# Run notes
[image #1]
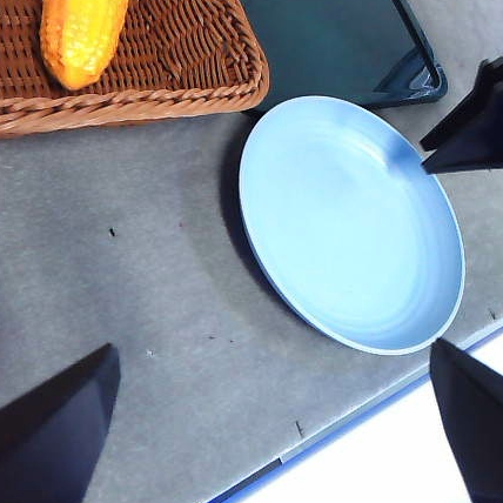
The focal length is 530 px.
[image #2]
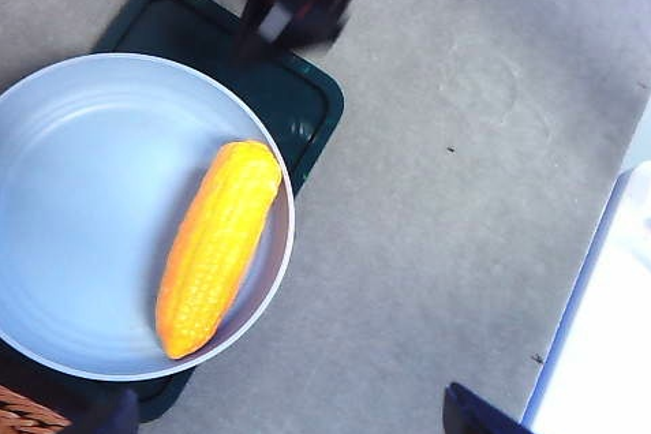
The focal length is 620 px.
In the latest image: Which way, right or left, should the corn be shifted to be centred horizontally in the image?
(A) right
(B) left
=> (A) right
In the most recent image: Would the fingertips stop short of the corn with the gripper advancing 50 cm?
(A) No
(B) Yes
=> (A) No
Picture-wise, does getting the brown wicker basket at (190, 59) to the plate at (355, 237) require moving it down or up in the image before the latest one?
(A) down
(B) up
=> (A) down
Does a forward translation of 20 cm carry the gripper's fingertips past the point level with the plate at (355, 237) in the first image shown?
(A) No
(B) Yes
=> (A) No
